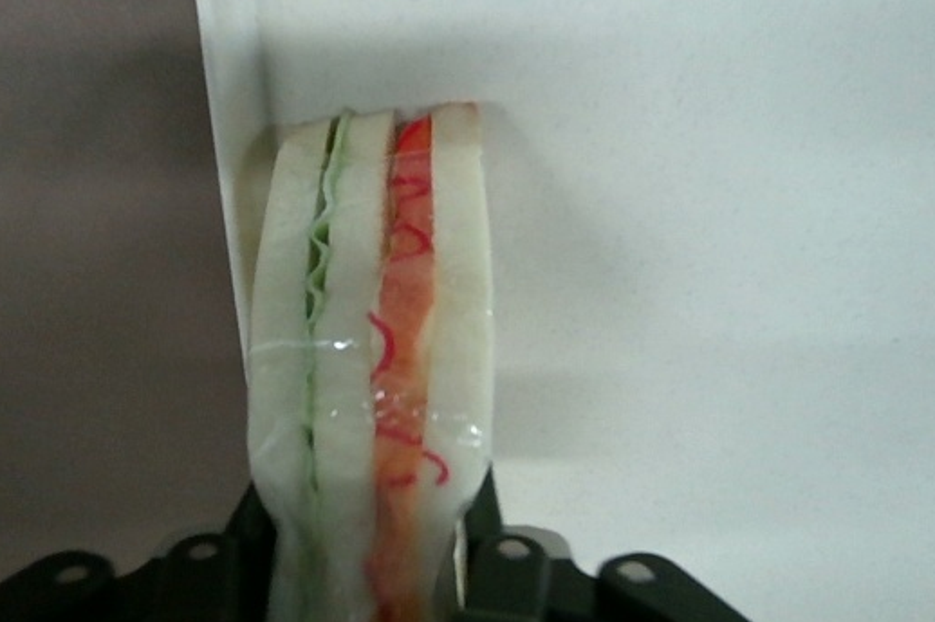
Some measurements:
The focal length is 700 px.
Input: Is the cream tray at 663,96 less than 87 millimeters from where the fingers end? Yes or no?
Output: no
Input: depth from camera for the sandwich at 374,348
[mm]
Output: roughly 132 millimeters
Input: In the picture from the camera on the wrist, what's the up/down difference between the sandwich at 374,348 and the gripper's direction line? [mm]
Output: up: 42 millimeters
